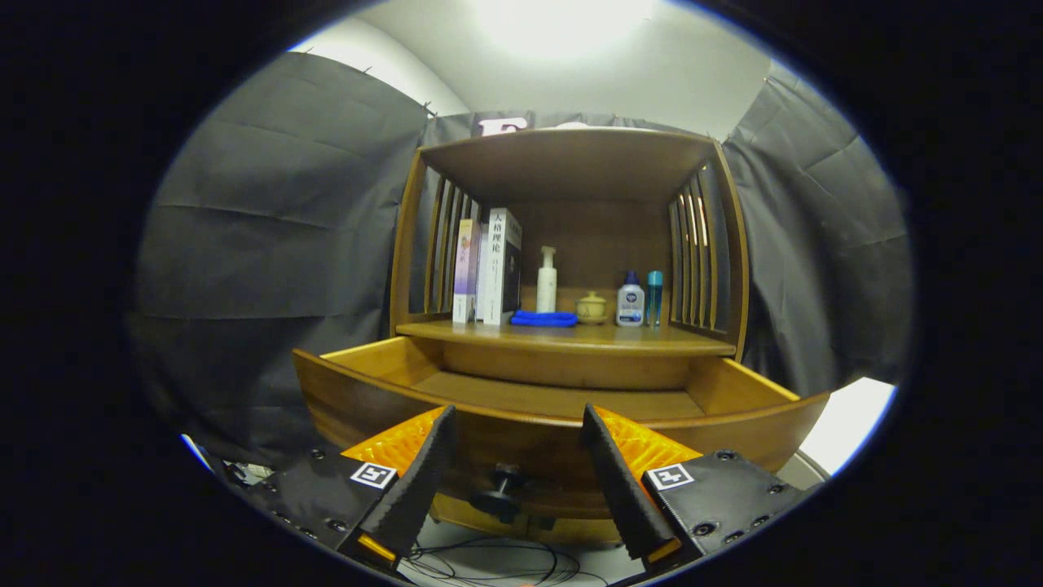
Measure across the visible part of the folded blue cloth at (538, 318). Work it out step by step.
Physical span ~ 13.4 cm
Edges: (511, 318), (577, 320)
Span in the image = sqrt((577 - 511)**2 + (320 - 318)**2) = 66 px
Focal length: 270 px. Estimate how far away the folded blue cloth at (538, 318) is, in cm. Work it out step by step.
Depth = focal length * physical span / span in the image = 270 * 13.4 / 66 = 54.8 cm
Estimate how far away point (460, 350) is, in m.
0.503
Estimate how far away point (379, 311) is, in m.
0.879
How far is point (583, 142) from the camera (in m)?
0.379
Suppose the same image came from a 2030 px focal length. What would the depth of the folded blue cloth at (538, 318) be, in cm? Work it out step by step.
Depth = focal length * physical span / span in the image = 2030 * 13.4 / 66 = 412.2 cm
